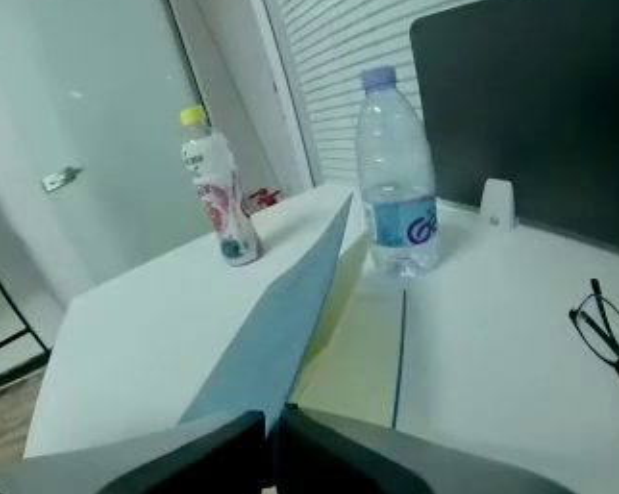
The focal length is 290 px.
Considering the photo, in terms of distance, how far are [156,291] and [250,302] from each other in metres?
0.18

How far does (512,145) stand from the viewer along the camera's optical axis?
282 mm

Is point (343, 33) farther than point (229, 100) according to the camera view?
No

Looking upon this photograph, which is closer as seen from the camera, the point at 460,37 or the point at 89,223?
the point at 460,37

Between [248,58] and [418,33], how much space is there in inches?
67.31

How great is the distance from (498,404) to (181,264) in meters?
0.46

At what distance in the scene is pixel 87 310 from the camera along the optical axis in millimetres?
387

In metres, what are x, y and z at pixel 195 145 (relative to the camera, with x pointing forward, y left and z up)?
(0.323, 0.135, 0.124)

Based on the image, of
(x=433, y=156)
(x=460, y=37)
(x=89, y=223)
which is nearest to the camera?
(x=460, y=37)

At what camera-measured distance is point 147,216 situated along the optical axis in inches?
54.72

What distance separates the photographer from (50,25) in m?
0.88

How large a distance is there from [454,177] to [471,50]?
0.509ft

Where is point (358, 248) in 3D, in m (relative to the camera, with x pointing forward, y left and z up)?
(0.361, -0.061, -0.002)

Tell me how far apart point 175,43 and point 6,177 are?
3.880 ft

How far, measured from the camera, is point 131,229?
1.36m

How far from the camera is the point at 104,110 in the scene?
1143mm

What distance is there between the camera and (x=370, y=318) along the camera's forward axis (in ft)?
0.83

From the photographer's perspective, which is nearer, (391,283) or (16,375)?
(391,283)

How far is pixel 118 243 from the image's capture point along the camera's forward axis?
4.406 feet

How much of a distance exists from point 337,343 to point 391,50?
0.44 m

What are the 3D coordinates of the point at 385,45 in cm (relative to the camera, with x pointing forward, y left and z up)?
(41.4, -12.7, 32.0)

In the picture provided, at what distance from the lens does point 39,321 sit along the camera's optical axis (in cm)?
134.6

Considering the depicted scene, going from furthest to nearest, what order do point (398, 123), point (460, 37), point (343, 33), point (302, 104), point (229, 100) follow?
1. point (229, 100)
2. point (302, 104)
3. point (343, 33)
4. point (460, 37)
5. point (398, 123)
